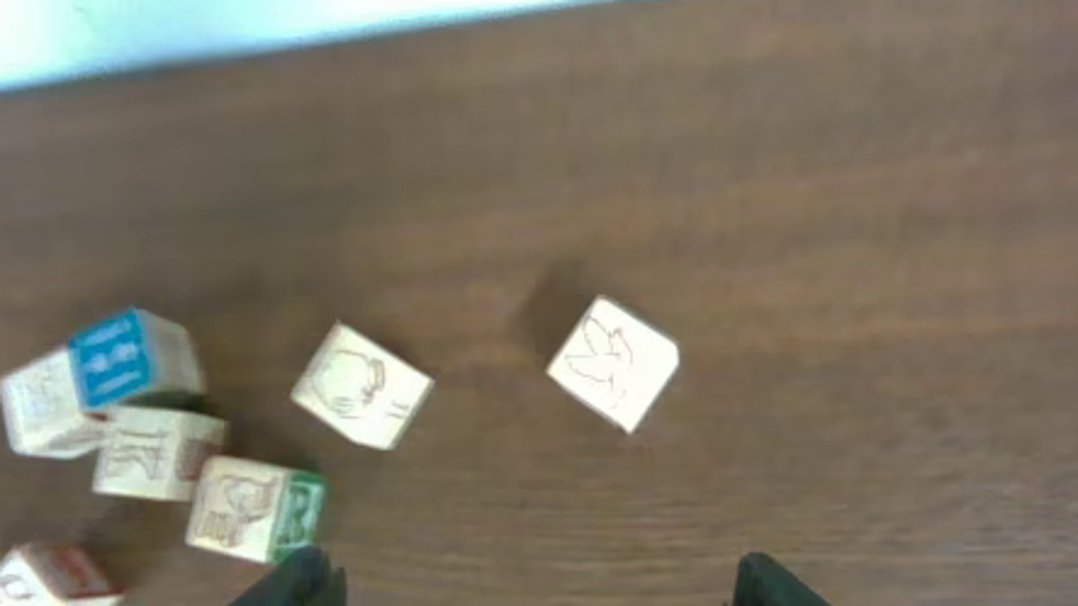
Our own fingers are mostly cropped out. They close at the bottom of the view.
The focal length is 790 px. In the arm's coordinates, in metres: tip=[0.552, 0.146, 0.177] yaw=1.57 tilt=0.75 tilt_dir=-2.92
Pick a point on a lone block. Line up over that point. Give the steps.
Lone block: pixel (614, 363)
Spot straight below the gripper: (634, 564)
Error right in the image ~ -0.003 m
Error up in the image ~ 0.060 m
Image right, in the arm's axes = (cos(yaw), sin(yaw)) = (cos(1.57), sin(1.57)) = (0.001, 1.000)
Image up, in the arm's axes = (-sin(yaw), cos(yaw)) = (-1.000, 0.001)
Move = error right * image right + error up * image up = -0.003 * (0.001, 1.000) + 0.060 * (-1.000, 0.001) = (-0.060, -0.003) m
Goal = tip + move = (0.552, 0.146) + (-0.060, -0.003) = (0.492, 0.143) m
Distance to move = sqrt((-0.060)**2 + (-0.003)**2) = 0.060 m
Already lined up (within 0.02 m)? 0.060 >= 0.02, so no
